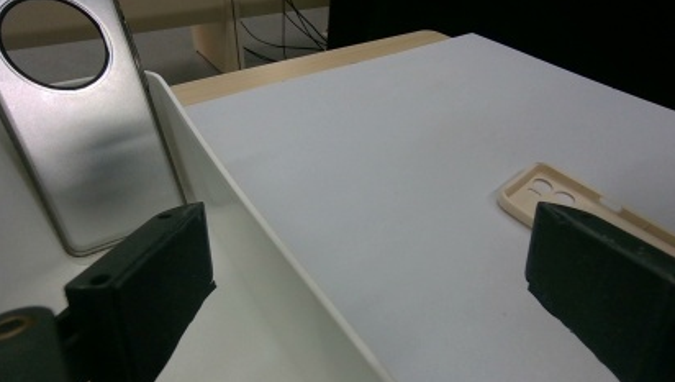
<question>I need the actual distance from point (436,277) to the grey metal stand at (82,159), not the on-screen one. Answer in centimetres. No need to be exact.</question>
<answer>About 25 centimetres, straight-line.</answer>
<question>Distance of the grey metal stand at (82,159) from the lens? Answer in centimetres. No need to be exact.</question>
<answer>I'd estimate 23 centimetres.</answer>
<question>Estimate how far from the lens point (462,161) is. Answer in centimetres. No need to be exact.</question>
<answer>35 centimetres or so.</answer>
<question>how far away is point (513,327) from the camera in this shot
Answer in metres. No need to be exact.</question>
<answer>About 0.22 metres from the camera.</answer>
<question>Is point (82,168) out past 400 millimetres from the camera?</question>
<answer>Nope.</answer>
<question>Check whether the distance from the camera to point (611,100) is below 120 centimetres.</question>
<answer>Yep.</answer>
